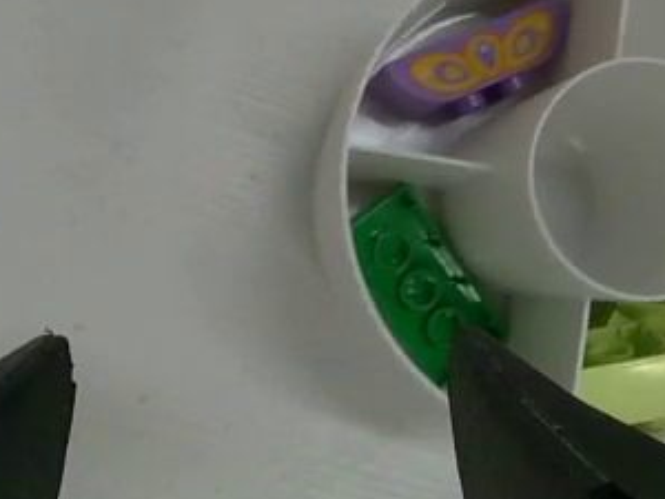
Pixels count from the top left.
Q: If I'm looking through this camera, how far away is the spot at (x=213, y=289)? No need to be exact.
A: The camera is 0.32 m from the spot at (x=213, y=289).
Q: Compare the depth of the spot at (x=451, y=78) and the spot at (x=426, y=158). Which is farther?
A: The spot at (x=451, y=78) is the more distant one.
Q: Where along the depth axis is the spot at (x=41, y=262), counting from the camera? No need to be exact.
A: It's 0.31 m away.
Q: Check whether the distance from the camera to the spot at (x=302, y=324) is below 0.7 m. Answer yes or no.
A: yes
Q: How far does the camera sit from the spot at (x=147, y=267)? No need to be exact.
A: I'd say 0.32 m.
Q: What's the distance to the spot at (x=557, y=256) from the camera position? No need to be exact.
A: Roughly 0.22 m.
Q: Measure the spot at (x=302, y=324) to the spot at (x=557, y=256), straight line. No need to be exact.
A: Somewhere around 0.13 m.
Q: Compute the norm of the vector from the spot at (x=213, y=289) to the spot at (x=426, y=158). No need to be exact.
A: Just about 0.12 m.
